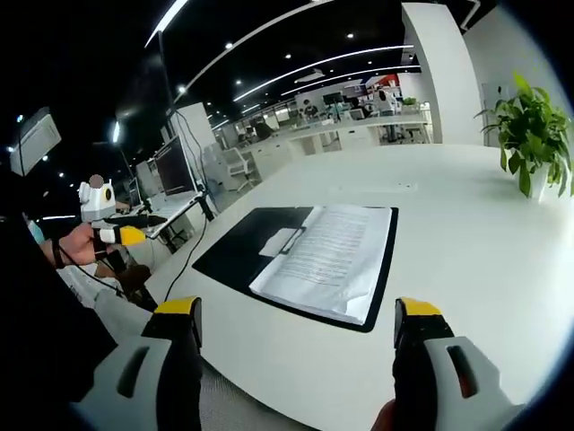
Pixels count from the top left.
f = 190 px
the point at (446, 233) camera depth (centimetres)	29.3
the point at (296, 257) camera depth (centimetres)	37.4
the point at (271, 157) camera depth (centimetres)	287.4
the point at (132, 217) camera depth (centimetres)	27.8
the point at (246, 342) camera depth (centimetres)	24.5
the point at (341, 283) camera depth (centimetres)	27.9
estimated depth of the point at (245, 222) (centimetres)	62.0
